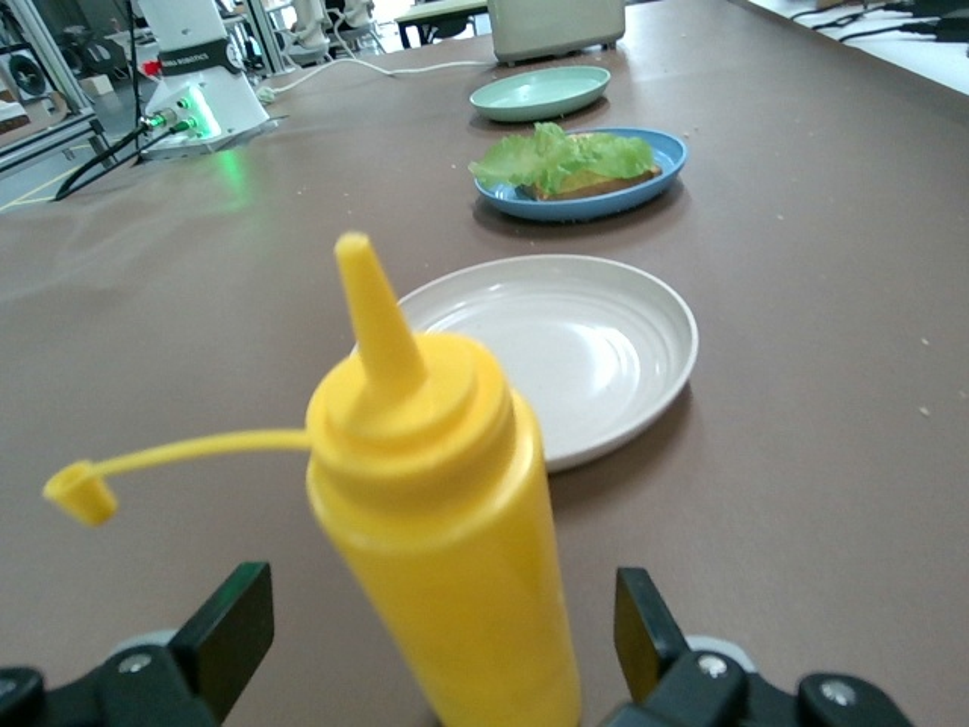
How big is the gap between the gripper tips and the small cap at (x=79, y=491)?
Around 9.2 centimetres.

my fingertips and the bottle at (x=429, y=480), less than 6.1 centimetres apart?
No.

